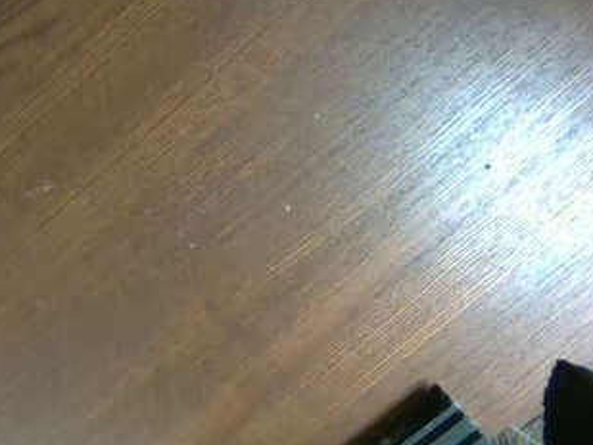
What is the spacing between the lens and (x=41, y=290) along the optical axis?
13.58 inches

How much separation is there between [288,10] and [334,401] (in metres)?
0.243

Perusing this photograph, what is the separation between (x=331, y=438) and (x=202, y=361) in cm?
10.3

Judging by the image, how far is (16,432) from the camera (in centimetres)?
37.1

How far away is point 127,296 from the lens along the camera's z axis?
0.358m

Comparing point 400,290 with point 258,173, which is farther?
point 400,290

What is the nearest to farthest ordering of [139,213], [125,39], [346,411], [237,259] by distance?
[125,39] → [139,213] → [237,259] → [346,411]

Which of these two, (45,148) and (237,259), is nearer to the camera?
(45,148)

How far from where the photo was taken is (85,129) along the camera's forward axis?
321 millimetres

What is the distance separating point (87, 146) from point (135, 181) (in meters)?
0.032

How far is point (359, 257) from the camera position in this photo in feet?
1.254

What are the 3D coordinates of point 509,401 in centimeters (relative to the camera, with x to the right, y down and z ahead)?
(13.6, 11.6, 44.1)

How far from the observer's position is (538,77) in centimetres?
36.9

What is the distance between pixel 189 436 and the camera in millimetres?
399

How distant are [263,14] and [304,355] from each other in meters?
0.206

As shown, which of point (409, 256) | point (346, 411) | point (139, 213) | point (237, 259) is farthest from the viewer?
point (346, 411)

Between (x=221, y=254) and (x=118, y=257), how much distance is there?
60mm

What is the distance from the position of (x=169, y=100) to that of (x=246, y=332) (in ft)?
0.486

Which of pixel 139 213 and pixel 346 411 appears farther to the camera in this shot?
pixel 346 411

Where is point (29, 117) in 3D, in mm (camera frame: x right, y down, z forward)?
(-142, -55, 312)

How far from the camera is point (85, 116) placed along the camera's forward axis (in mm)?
319

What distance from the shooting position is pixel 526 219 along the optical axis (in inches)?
15.66

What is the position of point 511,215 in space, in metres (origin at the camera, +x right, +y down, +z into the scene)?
(0.126, -0.005, 0.395)
